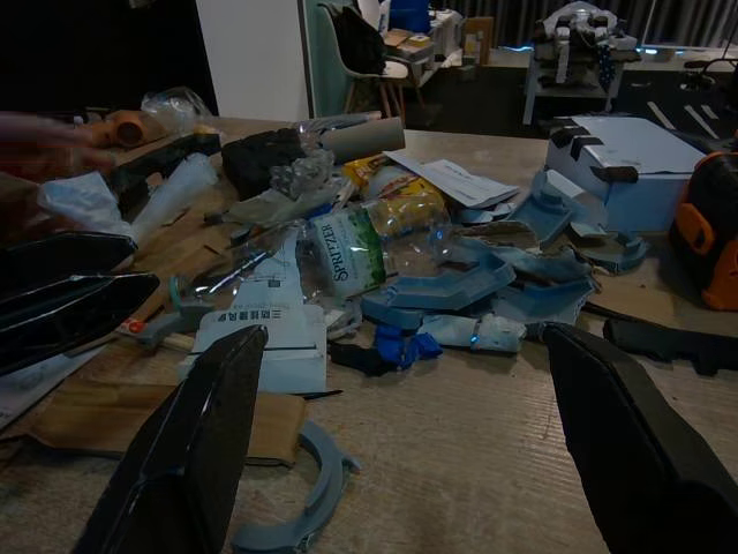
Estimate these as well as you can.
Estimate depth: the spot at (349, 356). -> 28.3 cm
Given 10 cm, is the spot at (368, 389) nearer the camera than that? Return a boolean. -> false
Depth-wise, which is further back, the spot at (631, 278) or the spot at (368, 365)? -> the spot at (631, 278)
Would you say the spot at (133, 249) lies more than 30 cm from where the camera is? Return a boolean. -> false
